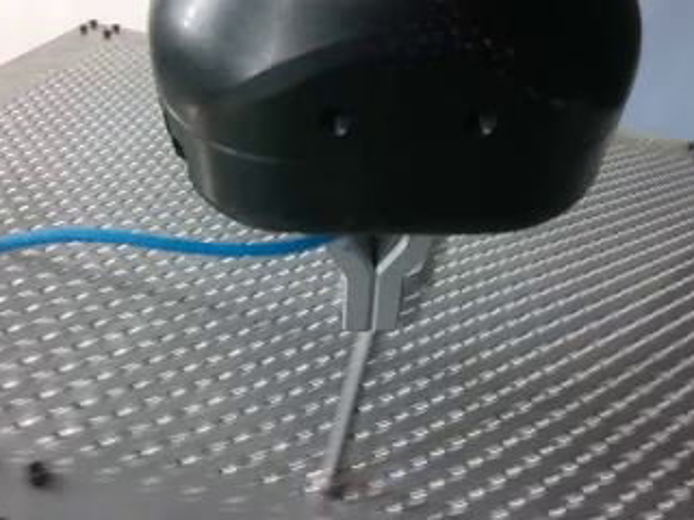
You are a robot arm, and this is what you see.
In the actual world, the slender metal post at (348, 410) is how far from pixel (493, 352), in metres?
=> 0.163 m
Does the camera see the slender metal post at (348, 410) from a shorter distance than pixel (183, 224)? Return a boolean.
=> true
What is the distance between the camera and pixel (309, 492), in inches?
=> 12.1 in
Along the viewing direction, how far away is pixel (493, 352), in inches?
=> 16.6 in
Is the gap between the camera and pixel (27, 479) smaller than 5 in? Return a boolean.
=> false
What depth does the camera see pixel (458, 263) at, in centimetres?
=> 50.3 cm
